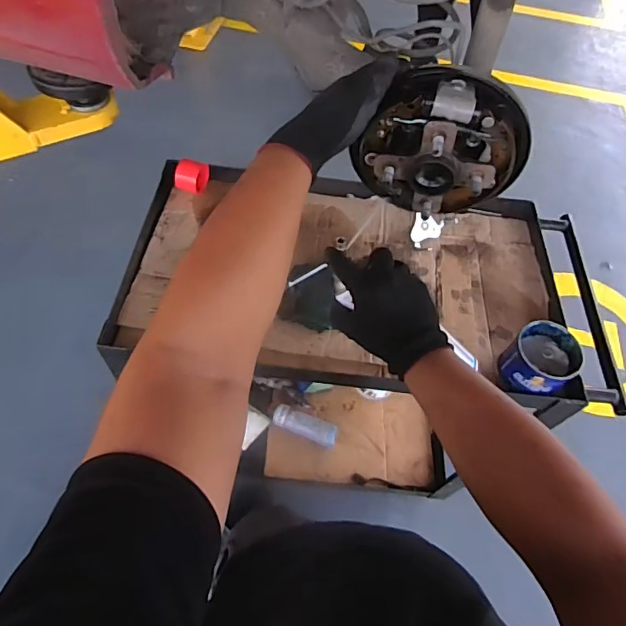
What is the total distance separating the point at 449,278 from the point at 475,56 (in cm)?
46.1

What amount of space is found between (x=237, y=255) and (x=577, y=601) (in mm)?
368

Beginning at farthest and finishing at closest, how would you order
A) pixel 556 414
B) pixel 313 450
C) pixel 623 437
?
pixel 623 437, pixel 313 450, pixel 556 414

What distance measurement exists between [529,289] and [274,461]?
89.9 centimetres

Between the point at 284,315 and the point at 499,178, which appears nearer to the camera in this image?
the point at 499,178

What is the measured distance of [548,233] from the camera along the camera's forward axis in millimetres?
1067

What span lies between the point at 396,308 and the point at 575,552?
0.254 metres

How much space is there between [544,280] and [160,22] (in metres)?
0.811

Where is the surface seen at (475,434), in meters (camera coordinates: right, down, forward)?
(0.154, 0.114, 0.478)

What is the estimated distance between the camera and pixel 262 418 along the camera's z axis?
4.940 feet

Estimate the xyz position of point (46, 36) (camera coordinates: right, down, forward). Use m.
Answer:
(-0.271, -0.282, 0.469)

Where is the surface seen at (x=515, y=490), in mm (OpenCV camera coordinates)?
(179, 155, 449)

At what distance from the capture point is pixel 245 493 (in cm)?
144.6

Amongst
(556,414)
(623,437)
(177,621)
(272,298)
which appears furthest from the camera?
(623,437)

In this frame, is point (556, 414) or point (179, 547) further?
point (556, 414)

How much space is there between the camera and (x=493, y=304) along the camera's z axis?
3.134ft

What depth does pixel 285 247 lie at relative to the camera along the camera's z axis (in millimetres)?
417

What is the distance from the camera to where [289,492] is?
58.43 inches

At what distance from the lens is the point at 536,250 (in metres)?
1.002

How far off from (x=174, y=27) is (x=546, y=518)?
0.707 meters

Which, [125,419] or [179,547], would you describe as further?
[125,419]

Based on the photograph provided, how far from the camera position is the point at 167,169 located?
999 millimetres

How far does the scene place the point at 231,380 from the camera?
0.361 m
